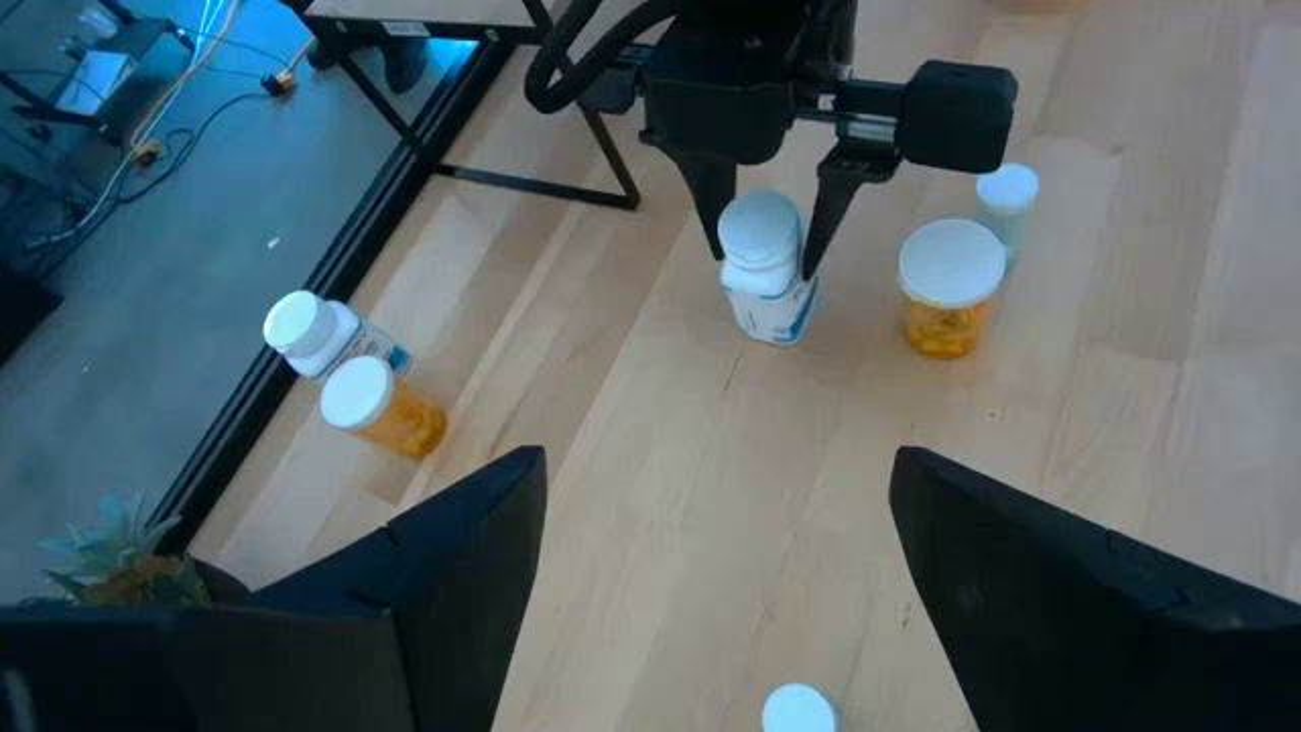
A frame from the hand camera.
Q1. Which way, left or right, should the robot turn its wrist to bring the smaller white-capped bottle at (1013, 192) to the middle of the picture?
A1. right

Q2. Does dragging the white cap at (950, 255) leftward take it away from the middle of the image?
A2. no

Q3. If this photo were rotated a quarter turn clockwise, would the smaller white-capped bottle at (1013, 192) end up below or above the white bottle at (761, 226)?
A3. below

